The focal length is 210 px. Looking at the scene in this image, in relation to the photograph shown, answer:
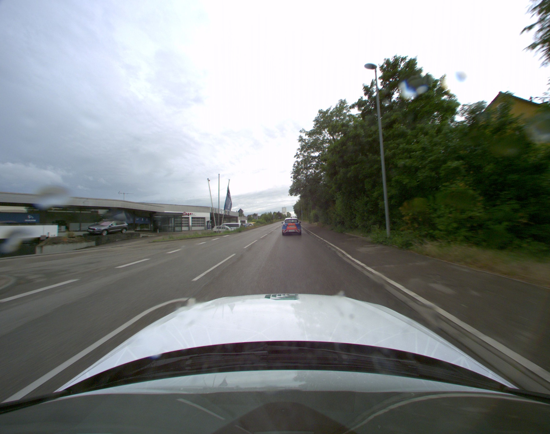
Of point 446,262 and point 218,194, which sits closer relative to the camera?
point 446,262

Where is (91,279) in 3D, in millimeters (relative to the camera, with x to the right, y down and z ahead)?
(-5104, 1706, 5605)

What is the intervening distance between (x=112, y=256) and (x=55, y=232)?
830 inches

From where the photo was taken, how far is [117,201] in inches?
1072

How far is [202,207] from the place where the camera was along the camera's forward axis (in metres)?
48.9

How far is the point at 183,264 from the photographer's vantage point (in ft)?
23.5

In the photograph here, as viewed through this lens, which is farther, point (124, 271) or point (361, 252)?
point (361, 252)

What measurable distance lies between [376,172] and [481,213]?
4.64 meters

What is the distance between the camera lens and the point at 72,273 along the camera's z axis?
651cm

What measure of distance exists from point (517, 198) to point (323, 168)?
30.4ft

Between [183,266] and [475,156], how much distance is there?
11705mm

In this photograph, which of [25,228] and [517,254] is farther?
[25,228]

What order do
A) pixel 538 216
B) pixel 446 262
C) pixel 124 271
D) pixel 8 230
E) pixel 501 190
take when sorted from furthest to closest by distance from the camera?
1. pixel 8 230
2. pixel 501 190
3. pixel 538 216
4. pixel 124 271
5. pixel 446 262

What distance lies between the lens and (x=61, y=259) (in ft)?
32.9

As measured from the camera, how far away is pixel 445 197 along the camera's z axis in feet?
25.1

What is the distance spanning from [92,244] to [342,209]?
26661mm

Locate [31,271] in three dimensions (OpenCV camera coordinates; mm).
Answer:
(-8643, 1945, 7200)

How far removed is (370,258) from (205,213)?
47.5 m

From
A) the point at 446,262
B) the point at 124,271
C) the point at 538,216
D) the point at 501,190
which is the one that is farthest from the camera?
the point at 501,190

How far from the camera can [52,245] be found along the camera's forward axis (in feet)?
64.8

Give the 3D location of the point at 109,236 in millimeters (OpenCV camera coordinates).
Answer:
(-19920, 2401, 24177)

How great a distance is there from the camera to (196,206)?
4776 centimetres

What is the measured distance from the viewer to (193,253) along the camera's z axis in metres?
9.46
